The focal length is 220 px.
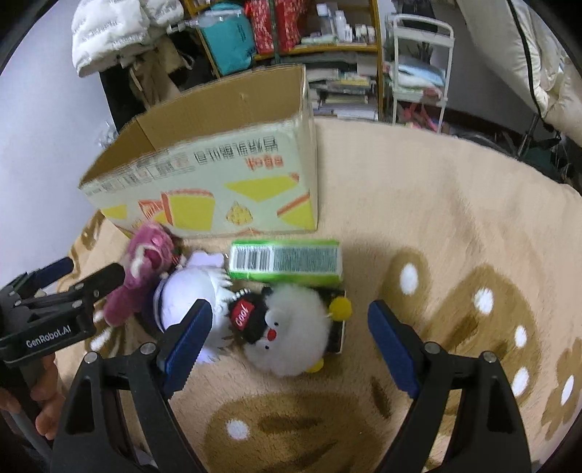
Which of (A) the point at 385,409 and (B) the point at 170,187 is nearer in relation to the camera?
(A) the point at 385,409

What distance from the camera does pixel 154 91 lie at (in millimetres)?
693

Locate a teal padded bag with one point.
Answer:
(228, 39)

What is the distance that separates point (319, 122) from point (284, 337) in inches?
12.02

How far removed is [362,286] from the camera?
0.568 ft

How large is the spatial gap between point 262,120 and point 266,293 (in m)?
0.21

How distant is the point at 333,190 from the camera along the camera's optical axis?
22.8 centimetres

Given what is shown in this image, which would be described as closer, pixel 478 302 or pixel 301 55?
pixel 478 302

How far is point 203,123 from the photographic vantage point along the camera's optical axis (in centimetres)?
25.0

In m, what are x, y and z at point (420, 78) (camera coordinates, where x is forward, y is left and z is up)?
(0.487, -0.418, 0.522)

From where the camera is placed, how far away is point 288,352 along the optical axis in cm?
11.9

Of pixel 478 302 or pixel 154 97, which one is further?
pixel 154 97

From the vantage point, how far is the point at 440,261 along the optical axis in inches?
6.57

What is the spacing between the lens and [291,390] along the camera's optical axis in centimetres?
14.3

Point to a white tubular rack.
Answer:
(423, 38)

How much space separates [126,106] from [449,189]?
3.681ft

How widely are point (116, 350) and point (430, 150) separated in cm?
46.9

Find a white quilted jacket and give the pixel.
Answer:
(112, 28)

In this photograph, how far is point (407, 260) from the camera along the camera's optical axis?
0.17 m

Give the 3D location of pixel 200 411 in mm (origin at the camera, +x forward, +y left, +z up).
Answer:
(142, 78, -149)
